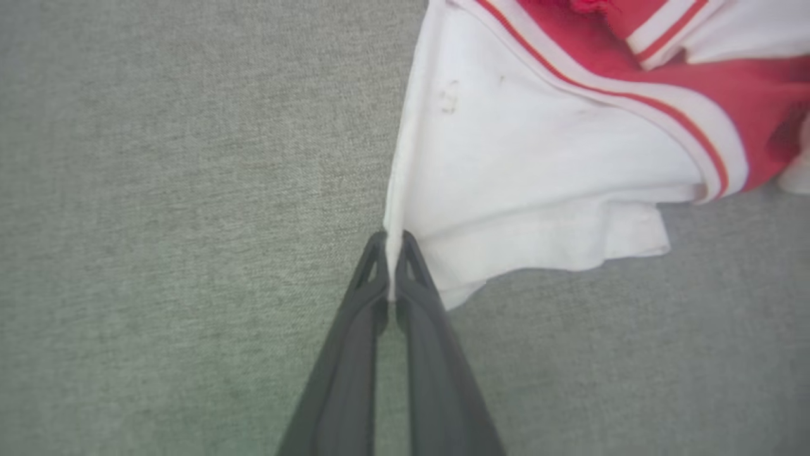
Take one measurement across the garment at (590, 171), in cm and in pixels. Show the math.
Physical span ~ 11.7 cm
Opposite edges: (400, 131), (715, 198)
Span in pixels = sqrt((715 - 400)**2 + (198 - 131)**2) = 322 px
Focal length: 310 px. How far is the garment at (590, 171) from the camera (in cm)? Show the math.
Distance = focal length * physical span / span in pixels = 310 * 11.7 / 322 = 11.3 cm
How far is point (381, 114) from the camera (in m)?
0.121
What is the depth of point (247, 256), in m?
0.110
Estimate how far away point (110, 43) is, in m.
0.132
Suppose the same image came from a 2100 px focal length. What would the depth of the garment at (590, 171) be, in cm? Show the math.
Distance = focal length * physical span / span in pixels = 2100 * 11.7 / 322 = 76.3 cm
